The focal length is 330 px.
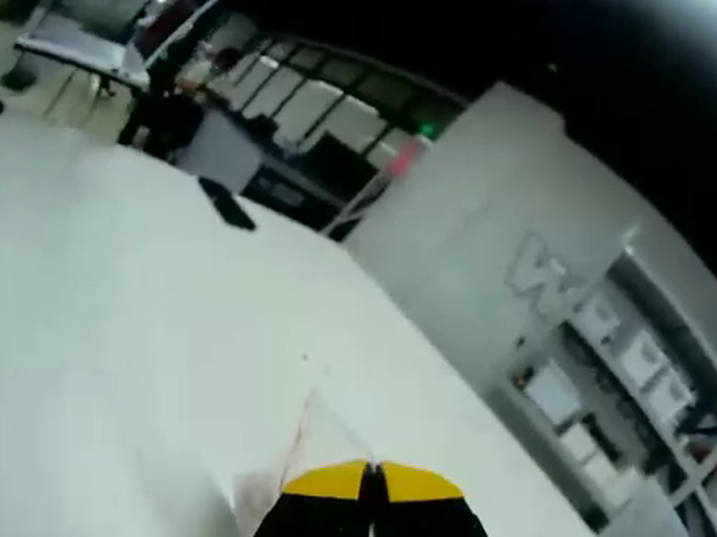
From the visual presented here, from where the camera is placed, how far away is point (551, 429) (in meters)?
1.661

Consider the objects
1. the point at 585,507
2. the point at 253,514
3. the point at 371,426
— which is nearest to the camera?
the point at 253,514

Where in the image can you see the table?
[77,327]

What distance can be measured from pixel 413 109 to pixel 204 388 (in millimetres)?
4045

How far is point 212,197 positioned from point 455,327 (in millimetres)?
2266

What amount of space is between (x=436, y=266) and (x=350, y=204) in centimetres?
88.8

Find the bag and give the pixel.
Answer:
(294, 449)

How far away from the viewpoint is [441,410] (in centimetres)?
56.0

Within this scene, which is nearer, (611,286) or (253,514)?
(253,514)

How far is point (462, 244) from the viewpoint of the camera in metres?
2.592

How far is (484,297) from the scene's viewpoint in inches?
96.92

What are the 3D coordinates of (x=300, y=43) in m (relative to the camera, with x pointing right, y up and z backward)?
(-1.011, 3.981, -4.798)

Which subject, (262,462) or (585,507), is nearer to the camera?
(262,462)

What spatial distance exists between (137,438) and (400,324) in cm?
73.8

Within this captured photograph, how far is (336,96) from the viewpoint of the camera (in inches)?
164.55

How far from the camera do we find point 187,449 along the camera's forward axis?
0.180 m

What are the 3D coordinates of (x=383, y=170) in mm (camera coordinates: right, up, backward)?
(206, 828, -2714)

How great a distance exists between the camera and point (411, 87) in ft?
12.193

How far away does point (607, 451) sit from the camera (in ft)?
5.717
